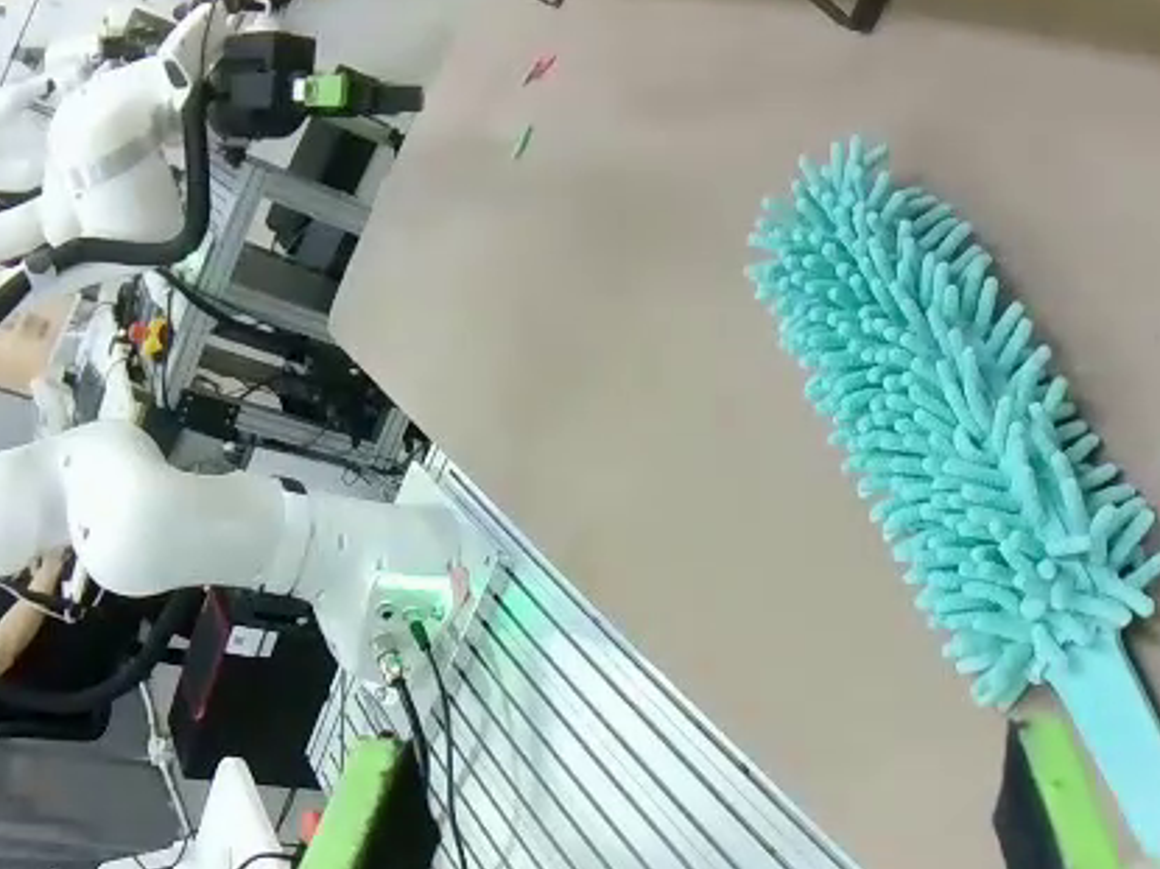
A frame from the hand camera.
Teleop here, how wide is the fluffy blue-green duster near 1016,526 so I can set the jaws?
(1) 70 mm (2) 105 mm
2
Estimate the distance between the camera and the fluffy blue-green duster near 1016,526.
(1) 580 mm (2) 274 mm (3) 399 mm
3
